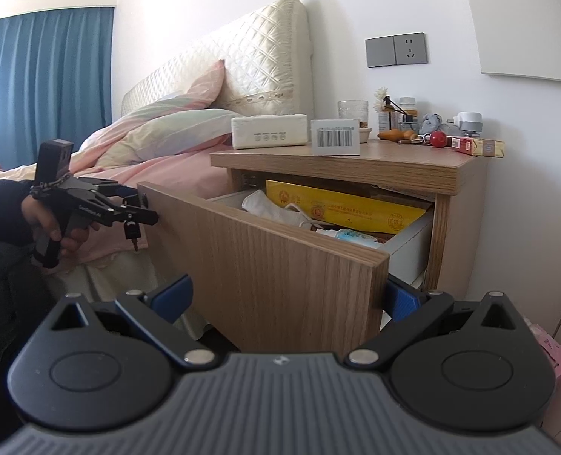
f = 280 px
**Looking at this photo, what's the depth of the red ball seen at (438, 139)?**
The red ball seen at (438, 139) lies at roughly 39.2 centimetres from the camera.

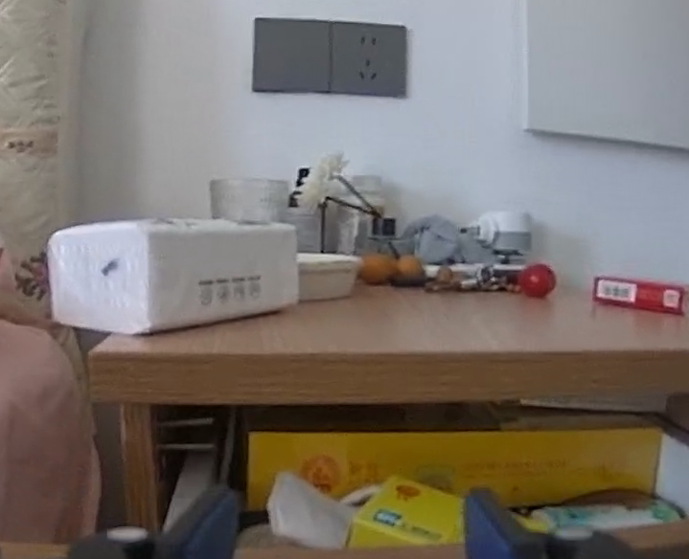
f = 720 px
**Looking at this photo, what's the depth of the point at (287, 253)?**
The point at (287, 253) lies at roughly 45.5 centimetres from the camera.

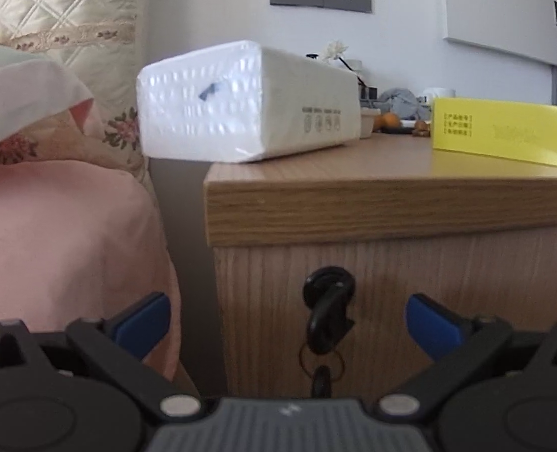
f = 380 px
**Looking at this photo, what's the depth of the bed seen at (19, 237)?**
The bed seen at (19, 237) lies at roughly 16.5 centimetres from the camera.

